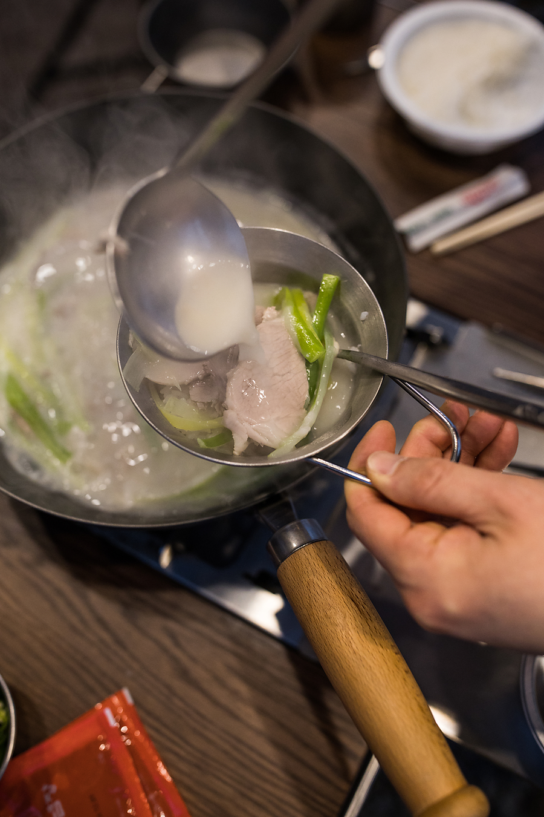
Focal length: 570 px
<question>Between the scallion piece at (324, 302) and the chopstick paper wrapper at (461, 207), which is further from where the shot was taken?
(A) the scallion piece
(B) the chopstick paper wrapper</question>
<answer>B</answer>
<question>From this vantage point, how far off is the pork slice?
(A) 0.748 m
(B) 1.300 m
(C) 0.248 m
(D) 0.431 m</question>
<answer>C</answer>
<question>From the camera, how far is the point at (268, 632)?
(A) 0.282 m
(B) 0.452 m</question>
<answer>A</answer>
<question>Which is the closer of the two, the point at (543, 299) or the point at (130, 31)?
(A) the point at (130, 31)
(B) the point at (543, 299)</question>
<answer>B</answer>
